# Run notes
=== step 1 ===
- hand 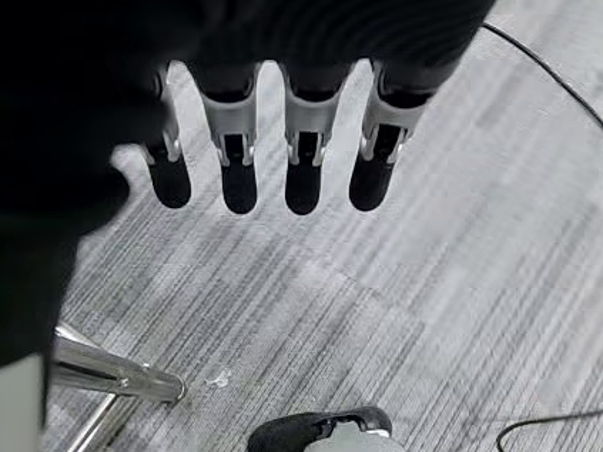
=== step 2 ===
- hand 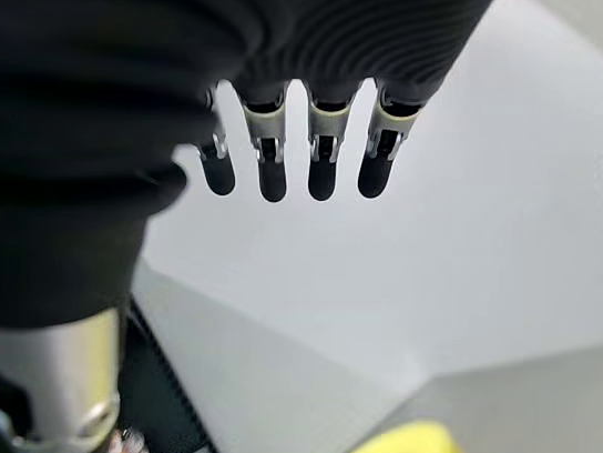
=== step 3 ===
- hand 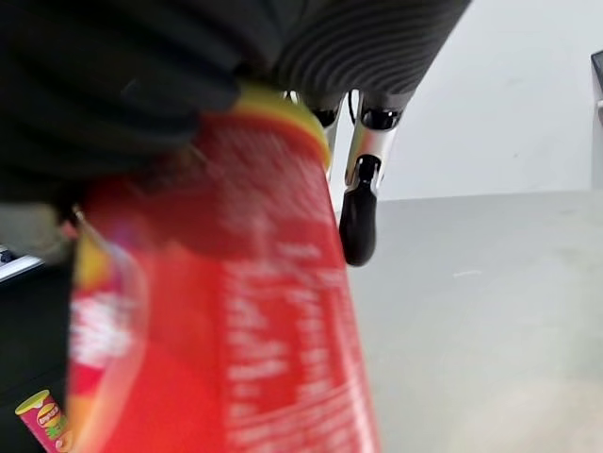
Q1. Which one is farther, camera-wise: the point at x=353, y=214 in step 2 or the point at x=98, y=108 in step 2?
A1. the point at x=353, y=214 in step 2

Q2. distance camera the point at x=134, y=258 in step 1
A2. 0.653m

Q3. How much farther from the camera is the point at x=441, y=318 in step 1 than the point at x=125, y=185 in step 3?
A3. 0.582m

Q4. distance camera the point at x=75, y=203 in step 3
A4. 0.069m

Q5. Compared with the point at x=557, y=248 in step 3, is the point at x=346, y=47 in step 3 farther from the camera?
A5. no

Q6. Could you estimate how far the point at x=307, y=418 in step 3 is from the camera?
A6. 0.060m

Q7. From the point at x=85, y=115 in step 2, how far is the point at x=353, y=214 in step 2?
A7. 0.620m

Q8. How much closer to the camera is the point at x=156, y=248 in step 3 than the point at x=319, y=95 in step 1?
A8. 0.081m

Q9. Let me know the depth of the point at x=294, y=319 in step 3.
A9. 0.065m

